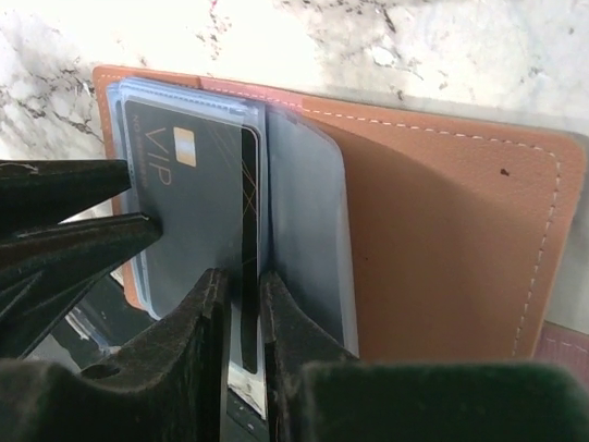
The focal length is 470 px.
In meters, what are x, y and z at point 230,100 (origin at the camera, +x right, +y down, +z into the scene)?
(-0.018, -0.033, 0.129)

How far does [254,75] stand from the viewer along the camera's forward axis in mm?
126

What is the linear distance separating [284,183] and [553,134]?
0.064m

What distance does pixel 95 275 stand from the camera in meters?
0.157

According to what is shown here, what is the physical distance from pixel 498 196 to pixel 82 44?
0.158 meters

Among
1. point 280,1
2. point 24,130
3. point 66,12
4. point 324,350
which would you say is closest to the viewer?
point 324,350

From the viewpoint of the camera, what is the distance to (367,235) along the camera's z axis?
11.8 cm

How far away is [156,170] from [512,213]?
110 mm

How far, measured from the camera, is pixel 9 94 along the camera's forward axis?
9.39 inches

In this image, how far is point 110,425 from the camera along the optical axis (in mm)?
43

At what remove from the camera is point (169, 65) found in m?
0.147

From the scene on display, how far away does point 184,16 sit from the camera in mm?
134

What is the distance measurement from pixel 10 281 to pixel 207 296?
63 millimetres

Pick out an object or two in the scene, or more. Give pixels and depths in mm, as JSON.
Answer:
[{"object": "dark credit card marked VIP", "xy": [191, 206], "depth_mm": 151}, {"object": "tan-brown card holder", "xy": [451, 238], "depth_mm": 104}]

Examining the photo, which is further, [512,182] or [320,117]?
[320,117]

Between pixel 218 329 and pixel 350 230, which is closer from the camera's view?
pixel 218 329

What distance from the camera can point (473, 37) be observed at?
0.292ft

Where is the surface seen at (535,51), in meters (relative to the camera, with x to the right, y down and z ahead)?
(0.041, -0.029, 0.084)
